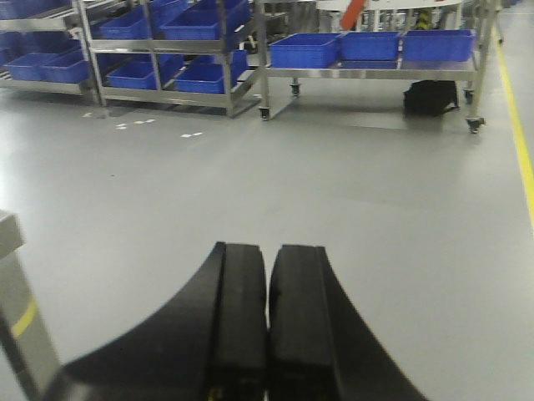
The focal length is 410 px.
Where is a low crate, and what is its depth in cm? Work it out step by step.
Location: (379, 46)
Edge pixels: (340, 46), (398, 46)
Size in pixels = 398 - 340 = 58 px
Real size ~ 39.2 cm
Depth = focal length * real size / size in pixels = 410 * 39.2 / 58 = 277.1 cm
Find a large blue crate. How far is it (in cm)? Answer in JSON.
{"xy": [421, 45], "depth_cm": 278.0}
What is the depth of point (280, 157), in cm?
237.8
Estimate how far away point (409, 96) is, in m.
2.94
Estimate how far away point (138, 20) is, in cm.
346.4
